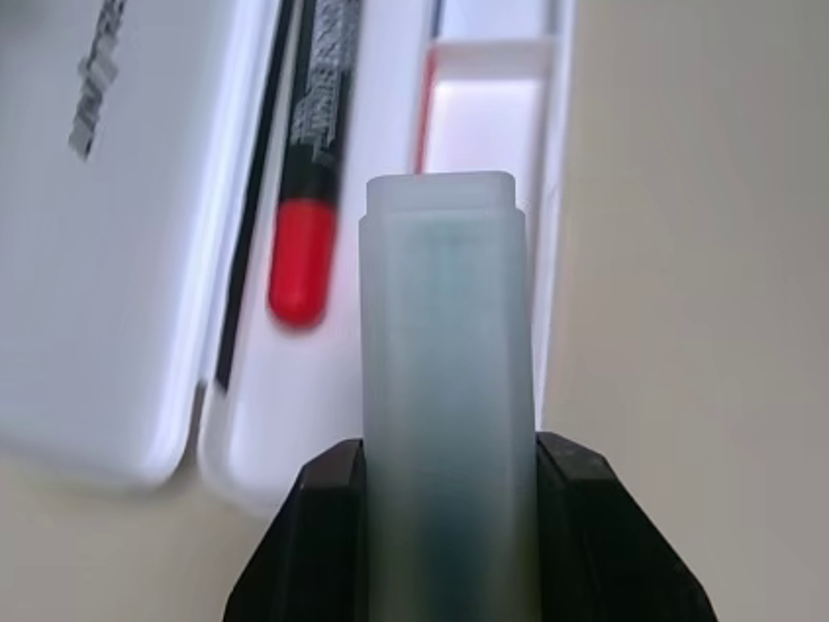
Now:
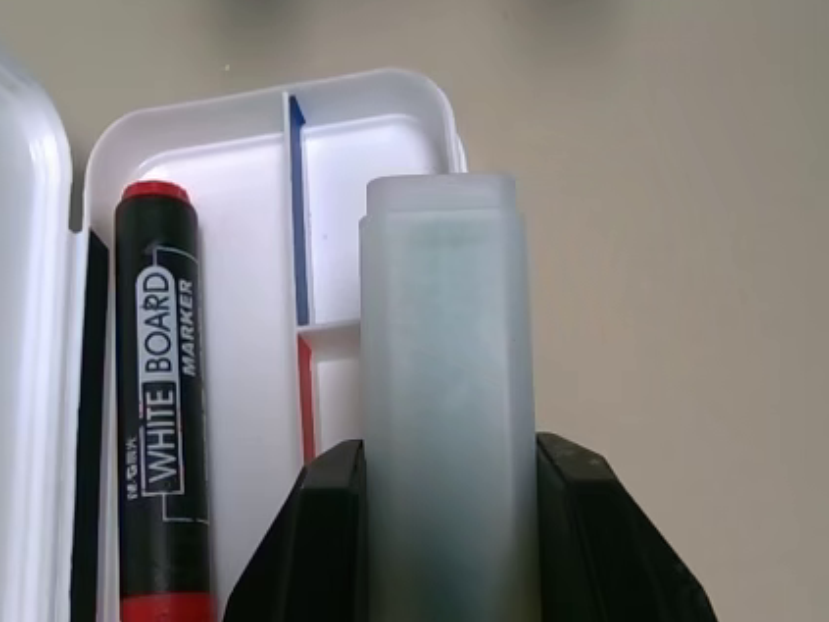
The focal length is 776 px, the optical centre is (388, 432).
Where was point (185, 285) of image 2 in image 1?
[354, 3]
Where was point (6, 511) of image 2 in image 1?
[210, 132]
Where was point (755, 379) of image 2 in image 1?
[761, 125]
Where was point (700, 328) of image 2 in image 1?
[729, 85]
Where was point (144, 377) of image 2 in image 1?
[315, 59]
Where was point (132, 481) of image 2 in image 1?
[297, 127]
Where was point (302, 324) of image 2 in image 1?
[433, 43]
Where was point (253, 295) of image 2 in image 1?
[400, 23]
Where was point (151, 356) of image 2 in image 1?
[322, 46]
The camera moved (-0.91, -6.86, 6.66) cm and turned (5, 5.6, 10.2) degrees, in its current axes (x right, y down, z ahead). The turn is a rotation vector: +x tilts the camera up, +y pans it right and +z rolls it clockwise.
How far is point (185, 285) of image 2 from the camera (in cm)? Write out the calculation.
Match in image 1: (354, 3)
Lens distortion: small
Corrected for the turn = (354, 3) rotated by (-5, -5.6, -10.2) degrees = (213, 101)
Shift in y = 101 − 285 = -184 px
Pixels from centre = 101 − 432 = -331 px
Depth = (focal length × move down − pixels from centre × move ahead) / shift = (776 × (-6.86) − (-331) × 6.66) / (-184) = (-5323.36 − (-2204.46)) / (-184) = -3118.9 / (-184) = 17.0 cm
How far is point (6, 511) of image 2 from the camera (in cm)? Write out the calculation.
Match in image 1: (210, 132)
Lens distortion: small
Corrected for the turn = (210, 132) rotated by (-5, -5.6, -10.2) degrees = (89, 242)
Shift in y = 242 − 511 = -269 px
Pixels from centre = 242 − 432 = -190 px
Depth = (focal length × move down − pixels from centre × move ahead) / shift = (776 × (-6.86) − (-190) × 6.66) / (-269) = (-5323.36 − (-1265.4)) / (-269) = -4057.96 / (-269) = 15.1 cm
